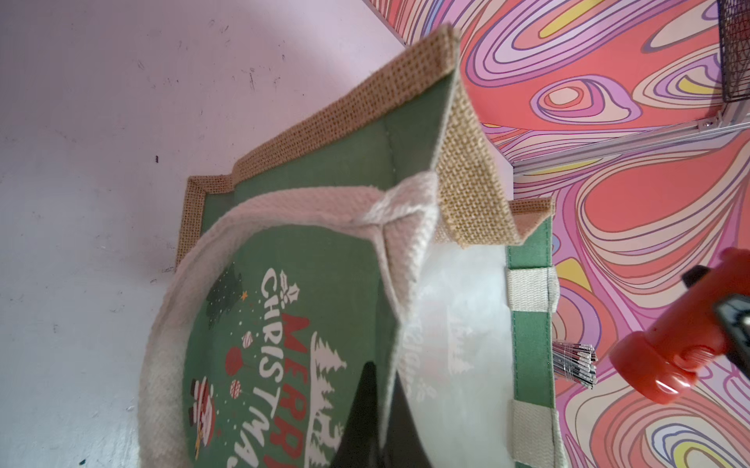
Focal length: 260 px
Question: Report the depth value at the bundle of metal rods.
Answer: 58.2 cm

